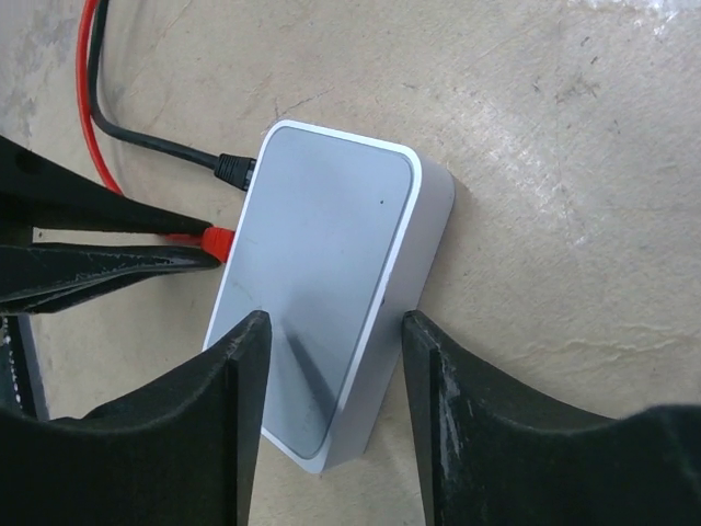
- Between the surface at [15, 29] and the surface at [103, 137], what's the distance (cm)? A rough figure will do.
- It comes to 24 centimeters.
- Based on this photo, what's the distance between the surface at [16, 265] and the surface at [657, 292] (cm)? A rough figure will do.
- About 18 centimeters.
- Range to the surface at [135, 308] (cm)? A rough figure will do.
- Around 26 centimeters.
